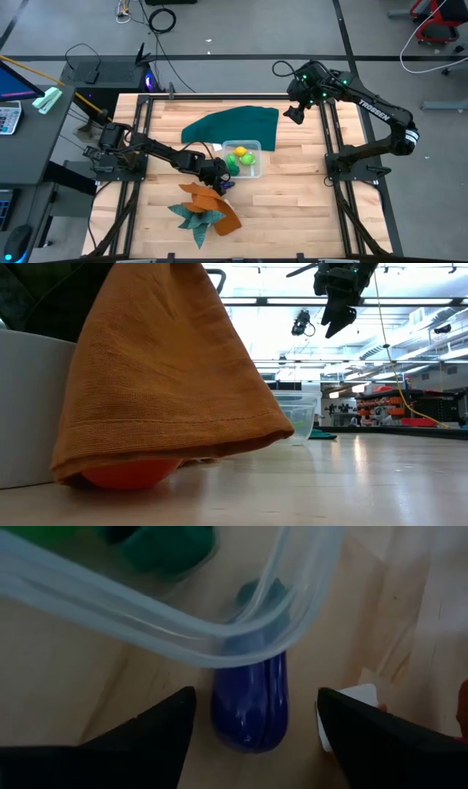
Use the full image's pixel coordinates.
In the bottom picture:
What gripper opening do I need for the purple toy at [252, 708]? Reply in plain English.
3.3 centimeters or so.
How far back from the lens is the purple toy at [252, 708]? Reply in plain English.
Around 9.3 centimeters.
